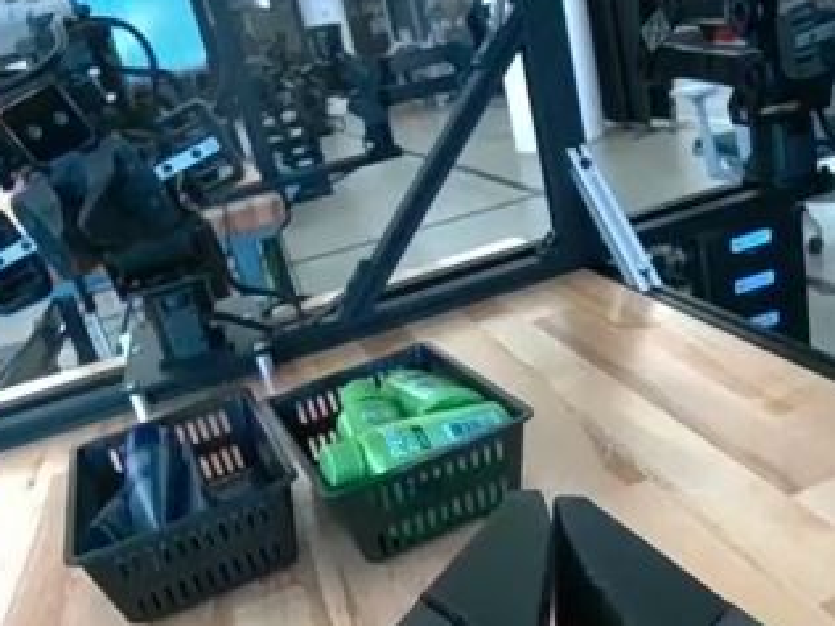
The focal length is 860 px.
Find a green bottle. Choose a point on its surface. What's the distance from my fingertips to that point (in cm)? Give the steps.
Where the fingertips would meet: pixel (554, 547), depth ≈ 11.0 cm
Green bottle: pixel (397, 445), depth ≈ 43.3 cm
Ahead = object depth - fingertip depth = 43.3 - 11.0 = 32.3 cm
Right of the fingertips ≈ -4.9 cm
Down from the fingertips ≈ 0.5 cm
Straight-line distance = √(ahead² + right² + down²) = √(32.3² + (-4.9)² + 0.5²) = 32.7 cm
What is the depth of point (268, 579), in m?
0.44
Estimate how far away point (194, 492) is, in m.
0.47
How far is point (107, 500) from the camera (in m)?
0.50
